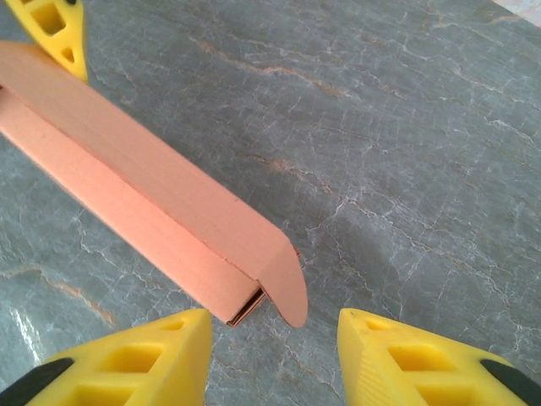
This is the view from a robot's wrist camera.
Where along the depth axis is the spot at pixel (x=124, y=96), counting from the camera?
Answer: Close to 0.312 meters.
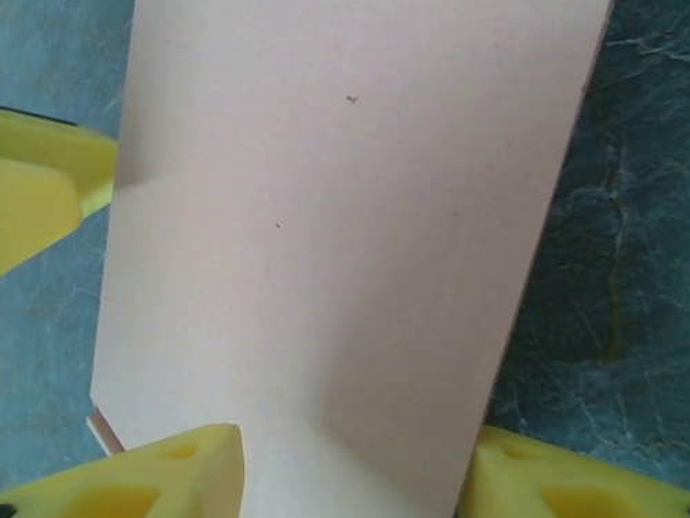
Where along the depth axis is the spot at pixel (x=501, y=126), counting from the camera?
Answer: Close to 0.076 meters.
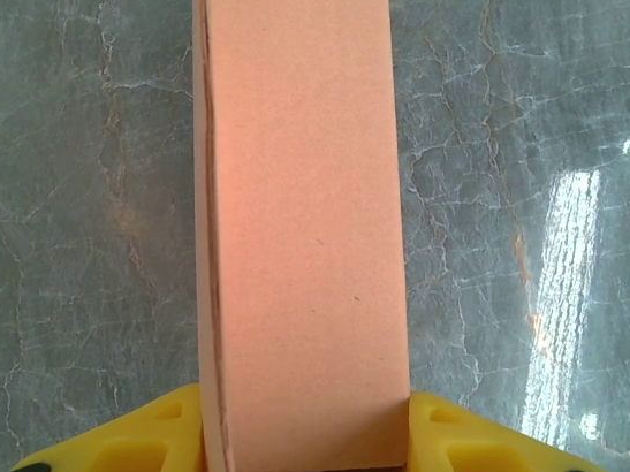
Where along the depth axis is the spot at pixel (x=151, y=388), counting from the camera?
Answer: Close to 0.182 meters.
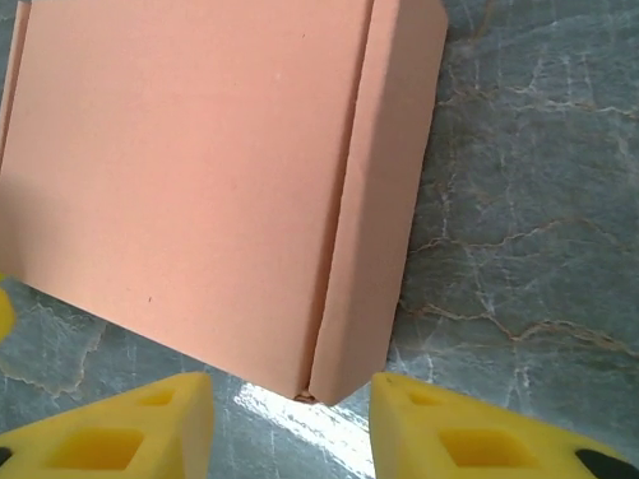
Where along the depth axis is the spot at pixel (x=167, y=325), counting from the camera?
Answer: Close to 0.132 meters.
